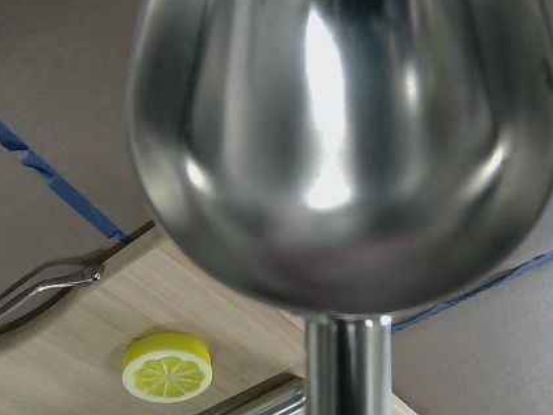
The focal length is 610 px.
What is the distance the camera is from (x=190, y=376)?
40.7 centimetres

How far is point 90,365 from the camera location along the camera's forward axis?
410 millimetres

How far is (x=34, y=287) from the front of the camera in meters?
0.37

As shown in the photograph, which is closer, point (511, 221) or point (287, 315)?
point (511, 221)

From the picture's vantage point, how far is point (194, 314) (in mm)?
392

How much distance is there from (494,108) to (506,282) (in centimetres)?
37.0

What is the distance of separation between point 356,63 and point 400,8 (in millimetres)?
11

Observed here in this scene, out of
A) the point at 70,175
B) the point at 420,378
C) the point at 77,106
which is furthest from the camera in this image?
the point at 420,378

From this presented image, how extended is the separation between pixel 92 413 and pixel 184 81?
0.40 metres

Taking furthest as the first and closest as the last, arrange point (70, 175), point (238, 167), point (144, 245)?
point (144, 245) > point (70, 175) > point (238, 167)

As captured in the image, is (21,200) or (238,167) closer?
(238,167)

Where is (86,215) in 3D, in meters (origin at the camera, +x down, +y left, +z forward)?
(0.005, 0.109, 0.353)

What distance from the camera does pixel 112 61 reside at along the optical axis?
29.8 centimetres

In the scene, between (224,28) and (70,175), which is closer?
(224,28)

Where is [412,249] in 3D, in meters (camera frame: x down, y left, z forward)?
(0.007, -0.022, 0.099)

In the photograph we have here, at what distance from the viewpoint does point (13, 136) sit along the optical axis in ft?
1.03

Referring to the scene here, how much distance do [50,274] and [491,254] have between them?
323 millimetres

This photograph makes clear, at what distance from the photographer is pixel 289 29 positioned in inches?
3.84

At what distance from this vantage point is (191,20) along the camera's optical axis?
0.11m

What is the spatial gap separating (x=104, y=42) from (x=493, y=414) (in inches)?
18.72

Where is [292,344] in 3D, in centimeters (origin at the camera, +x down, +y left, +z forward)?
(9.7, -1.2, 42.7)

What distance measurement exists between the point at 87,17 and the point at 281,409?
29.5 cm

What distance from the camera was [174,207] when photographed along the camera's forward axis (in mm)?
111
